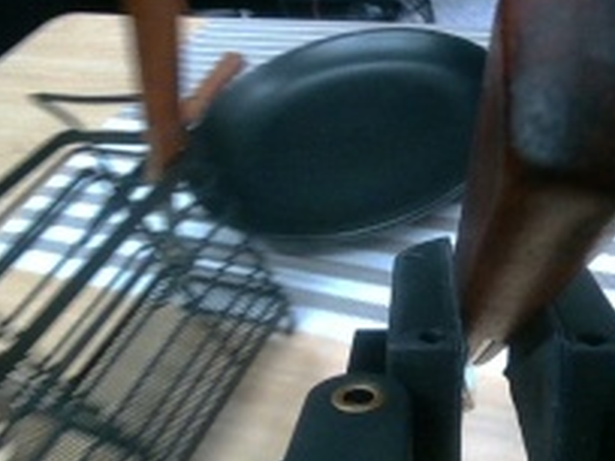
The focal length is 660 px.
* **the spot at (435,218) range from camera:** 37.2 centimetres
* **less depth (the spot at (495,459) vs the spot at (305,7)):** the spot at (495,459)
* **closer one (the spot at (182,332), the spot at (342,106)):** the spot at (182,332)
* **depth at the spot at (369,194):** 38.9 centimetres
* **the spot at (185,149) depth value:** 25.2 centimetres
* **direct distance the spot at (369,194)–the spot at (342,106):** 9.4 centimetres
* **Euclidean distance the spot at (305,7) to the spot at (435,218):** 143.6 centimetres
